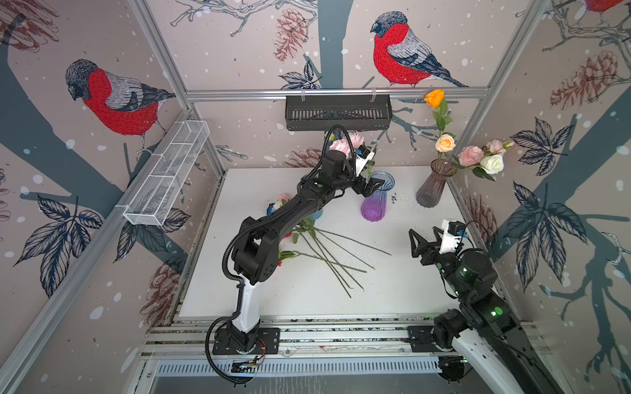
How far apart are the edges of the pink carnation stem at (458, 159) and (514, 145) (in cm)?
17.3
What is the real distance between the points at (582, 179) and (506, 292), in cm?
49.7
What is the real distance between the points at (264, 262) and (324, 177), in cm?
30.3
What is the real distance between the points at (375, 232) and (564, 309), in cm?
59.0
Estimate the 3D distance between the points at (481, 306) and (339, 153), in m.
0.50
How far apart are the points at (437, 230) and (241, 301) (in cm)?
57.9
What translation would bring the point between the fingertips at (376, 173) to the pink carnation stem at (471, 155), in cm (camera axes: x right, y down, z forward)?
33.1, -6.1, -0.3
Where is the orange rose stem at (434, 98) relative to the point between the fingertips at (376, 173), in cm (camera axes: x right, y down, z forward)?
23.9, -29.1, 7.3
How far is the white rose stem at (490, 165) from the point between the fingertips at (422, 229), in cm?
25.8
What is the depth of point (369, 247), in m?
0.96
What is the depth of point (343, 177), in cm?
74.1
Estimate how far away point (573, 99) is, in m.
0.63
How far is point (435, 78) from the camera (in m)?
0.95
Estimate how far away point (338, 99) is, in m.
0.96
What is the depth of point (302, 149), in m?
1.22
